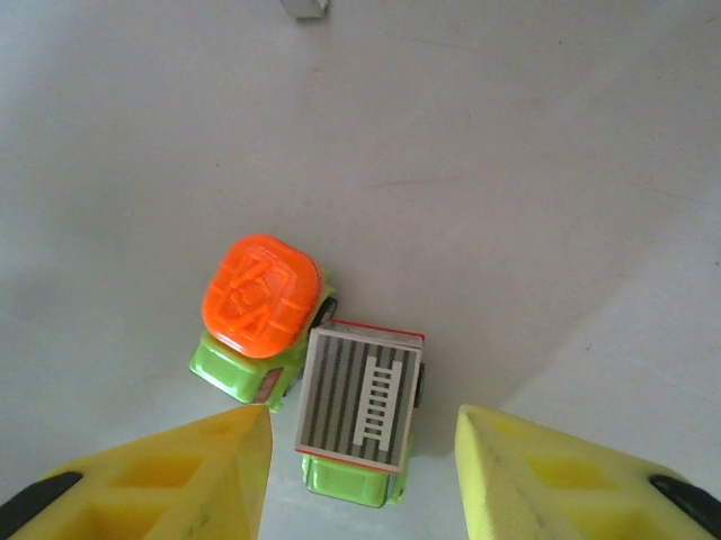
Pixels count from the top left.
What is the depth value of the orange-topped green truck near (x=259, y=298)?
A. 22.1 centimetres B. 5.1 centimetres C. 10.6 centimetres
C.
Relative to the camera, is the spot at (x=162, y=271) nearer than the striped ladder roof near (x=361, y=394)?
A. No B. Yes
A.
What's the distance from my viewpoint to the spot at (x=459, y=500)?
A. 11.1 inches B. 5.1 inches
B.
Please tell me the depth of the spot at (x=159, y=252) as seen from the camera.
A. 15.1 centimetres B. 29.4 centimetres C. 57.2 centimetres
A.
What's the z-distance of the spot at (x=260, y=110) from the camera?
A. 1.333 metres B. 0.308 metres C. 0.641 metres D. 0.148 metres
D.
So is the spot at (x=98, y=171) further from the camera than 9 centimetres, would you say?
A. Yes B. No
A.
